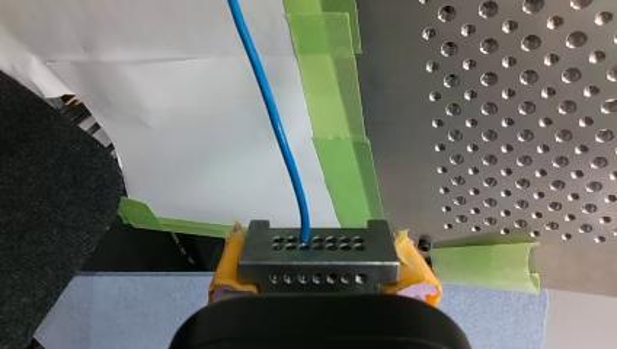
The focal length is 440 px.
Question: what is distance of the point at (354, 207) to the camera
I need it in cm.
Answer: 36.8 centimetres

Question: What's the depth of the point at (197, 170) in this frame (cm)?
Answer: 41.9 centimetres

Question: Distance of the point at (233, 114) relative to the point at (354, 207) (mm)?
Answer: 125 millimetres

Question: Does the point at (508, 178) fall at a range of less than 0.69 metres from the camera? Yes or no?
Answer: yes

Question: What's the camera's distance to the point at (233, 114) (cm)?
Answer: 34.3 centimetres

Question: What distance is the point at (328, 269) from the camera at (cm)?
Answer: 11.0 centimetres

